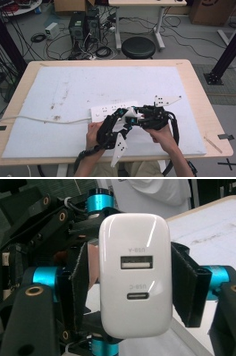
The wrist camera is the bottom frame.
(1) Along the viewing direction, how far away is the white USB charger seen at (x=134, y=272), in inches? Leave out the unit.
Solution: 3.7
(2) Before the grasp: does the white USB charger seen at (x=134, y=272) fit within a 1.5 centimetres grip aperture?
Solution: No
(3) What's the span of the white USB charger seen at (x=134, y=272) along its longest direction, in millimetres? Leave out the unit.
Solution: 62
